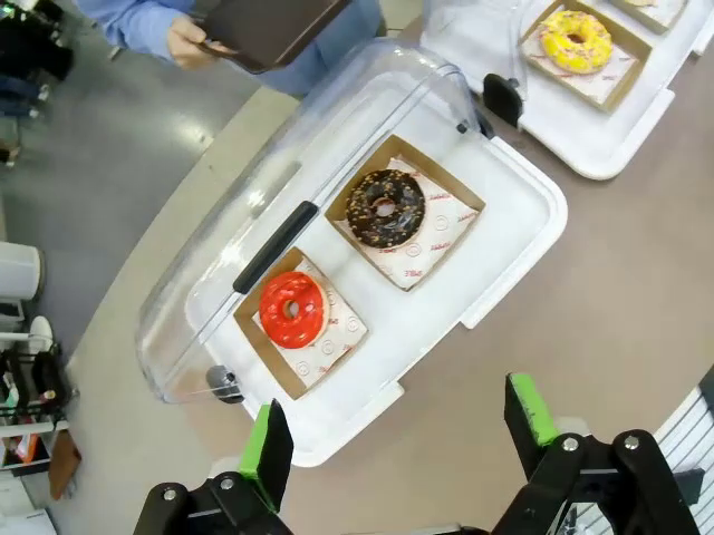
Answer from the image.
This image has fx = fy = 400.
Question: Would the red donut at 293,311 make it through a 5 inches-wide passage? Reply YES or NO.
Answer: YES

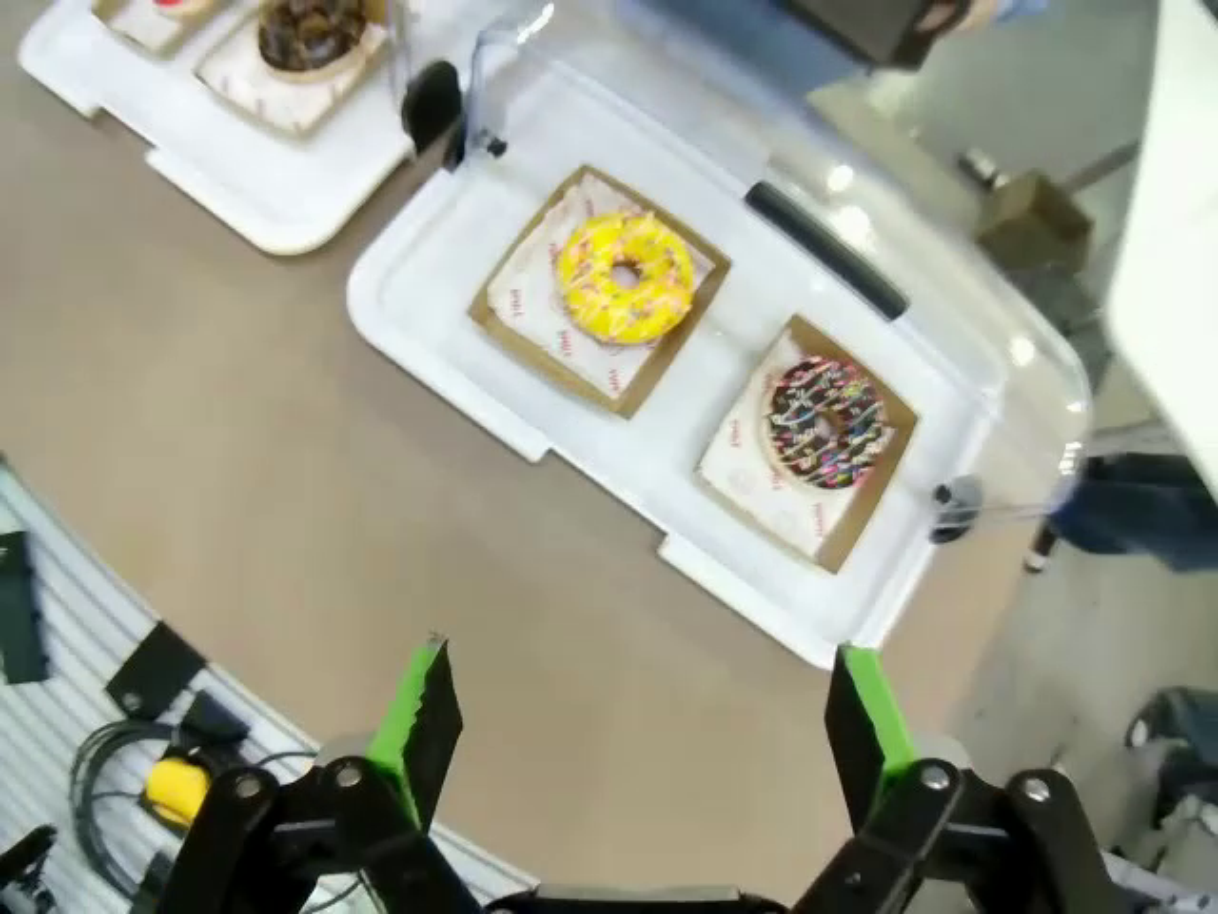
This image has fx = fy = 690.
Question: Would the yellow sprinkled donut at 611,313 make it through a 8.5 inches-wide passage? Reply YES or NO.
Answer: YES

